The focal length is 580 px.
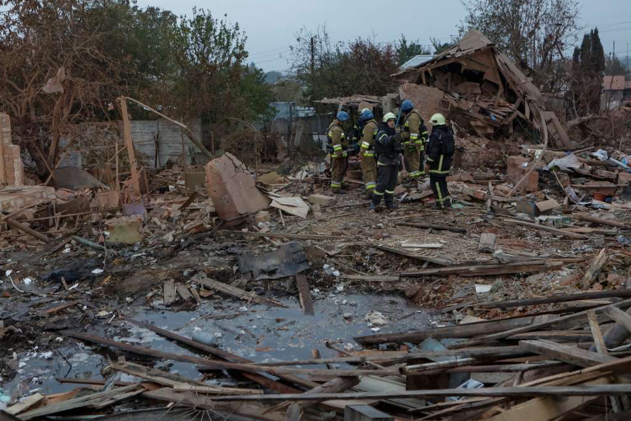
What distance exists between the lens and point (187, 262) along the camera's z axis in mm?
8424

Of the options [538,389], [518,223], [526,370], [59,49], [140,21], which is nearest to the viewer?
[538,389]

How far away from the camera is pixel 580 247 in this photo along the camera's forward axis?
8.37 meters

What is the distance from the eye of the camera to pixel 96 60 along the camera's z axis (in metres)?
16.9

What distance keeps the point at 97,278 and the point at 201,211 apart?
129 inches

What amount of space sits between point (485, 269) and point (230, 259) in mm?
3555

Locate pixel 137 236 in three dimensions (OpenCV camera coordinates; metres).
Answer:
(-2.98, 0.43, 9.53)

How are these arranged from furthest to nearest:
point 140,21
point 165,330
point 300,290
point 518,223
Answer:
point 140,21 > point 518,223 > point 300,290 > point 165,330

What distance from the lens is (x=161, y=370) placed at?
525 centimetres

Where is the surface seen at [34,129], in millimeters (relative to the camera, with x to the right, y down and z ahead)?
(-7114, -2051, 14274)

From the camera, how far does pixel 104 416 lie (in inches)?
155

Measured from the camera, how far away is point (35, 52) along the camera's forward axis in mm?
14939

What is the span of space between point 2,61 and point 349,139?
9.43 m

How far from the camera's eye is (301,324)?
21.6 ft

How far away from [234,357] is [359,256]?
3584 millimetres

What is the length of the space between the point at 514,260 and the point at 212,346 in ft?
13.7

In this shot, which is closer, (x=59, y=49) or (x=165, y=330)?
(x=165, y=330)

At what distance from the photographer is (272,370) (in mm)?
4437

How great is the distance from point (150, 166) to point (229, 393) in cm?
1560

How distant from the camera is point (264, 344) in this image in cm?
606

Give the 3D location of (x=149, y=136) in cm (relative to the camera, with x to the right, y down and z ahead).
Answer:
(-556, -247, 1906)

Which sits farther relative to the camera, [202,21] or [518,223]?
[202,21]

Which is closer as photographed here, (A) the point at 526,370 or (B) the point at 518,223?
(A) the point at 526,370
